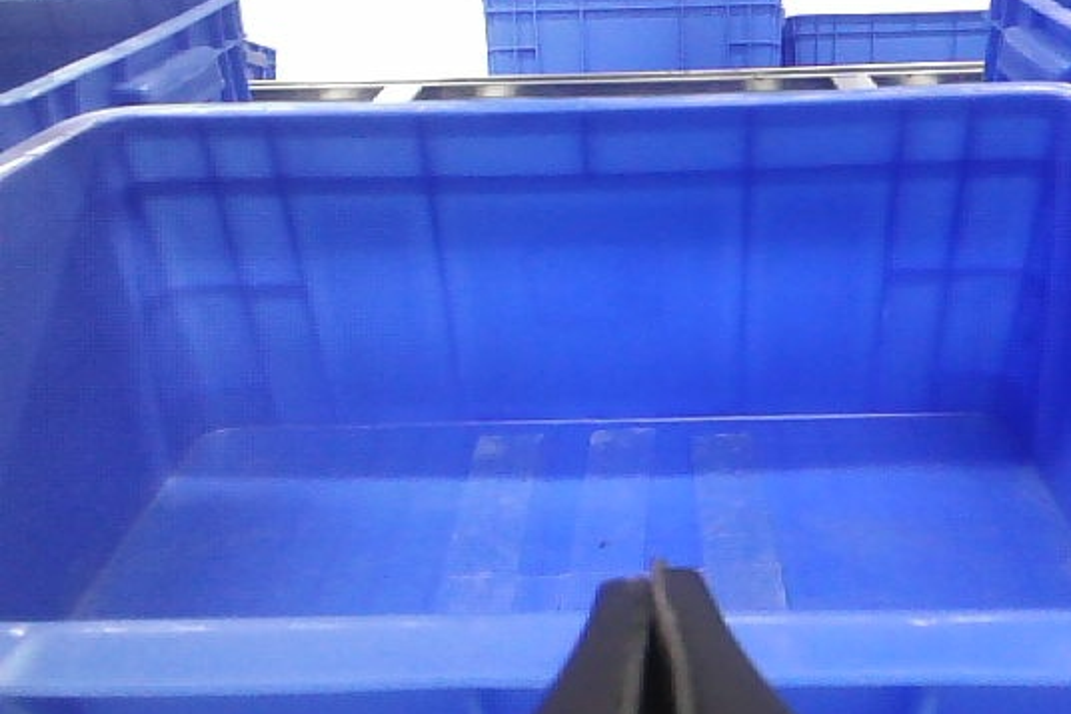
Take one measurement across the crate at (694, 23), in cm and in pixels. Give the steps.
True span ≈ 35.9 cm
Edge pixels: (489, 32), (783, 24)
Span in pixels = sqrt((783 - 489)^2 + (32 - 24)^2) = 294 px
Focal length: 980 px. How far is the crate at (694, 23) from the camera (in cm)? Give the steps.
Depth = focal length * true span / span in pixels = 980 * 35.9 / 294 = 119.7 cm
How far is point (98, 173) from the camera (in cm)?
39.8
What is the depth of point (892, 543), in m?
0.394
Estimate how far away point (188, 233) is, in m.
0.428
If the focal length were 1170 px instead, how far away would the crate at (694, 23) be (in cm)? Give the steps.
Depth = focal length * true span / span in pixels = 1170 * 35.9 / 294 = 142.9 cm
